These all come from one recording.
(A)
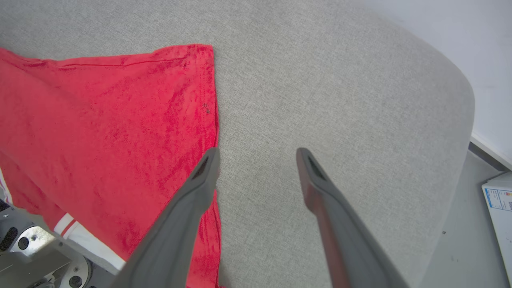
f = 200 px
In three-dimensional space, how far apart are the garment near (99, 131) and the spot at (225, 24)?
20.3 cm
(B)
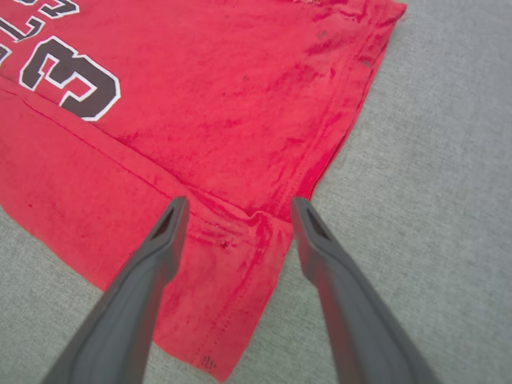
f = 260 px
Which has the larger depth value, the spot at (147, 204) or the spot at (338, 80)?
the spot at (338, 80)
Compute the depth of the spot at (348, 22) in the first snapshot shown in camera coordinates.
28.8 cm
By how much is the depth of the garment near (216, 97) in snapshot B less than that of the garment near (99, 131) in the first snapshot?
4.9 cm
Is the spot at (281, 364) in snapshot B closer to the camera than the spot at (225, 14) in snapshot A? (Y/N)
Y
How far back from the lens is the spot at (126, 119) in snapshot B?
16.6 cm
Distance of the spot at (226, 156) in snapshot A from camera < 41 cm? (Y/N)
Y
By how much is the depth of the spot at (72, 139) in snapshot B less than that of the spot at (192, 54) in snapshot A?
8.3 cm
